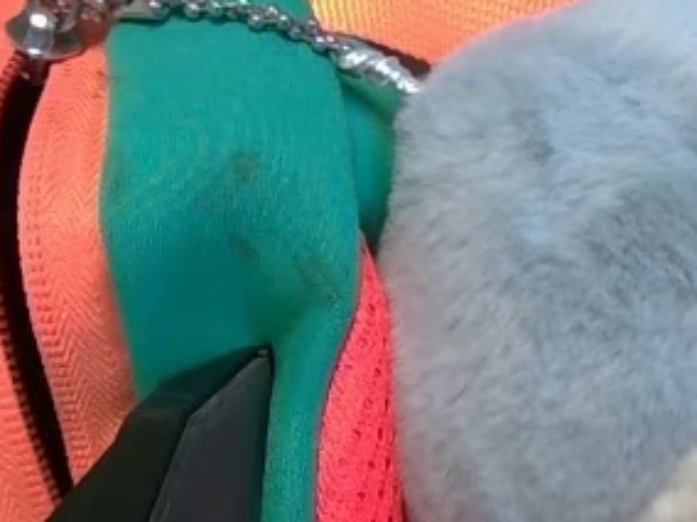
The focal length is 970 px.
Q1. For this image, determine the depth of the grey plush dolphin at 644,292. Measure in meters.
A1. 0.108 meters

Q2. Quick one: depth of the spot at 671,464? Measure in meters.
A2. 0.110 meters

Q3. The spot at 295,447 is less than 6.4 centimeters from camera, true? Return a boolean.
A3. False

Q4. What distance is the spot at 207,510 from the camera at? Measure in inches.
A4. 3.7 inches

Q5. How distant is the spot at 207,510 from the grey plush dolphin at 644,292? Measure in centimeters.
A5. 5.3 centimeters

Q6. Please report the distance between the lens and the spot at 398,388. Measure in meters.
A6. 0.118 meters

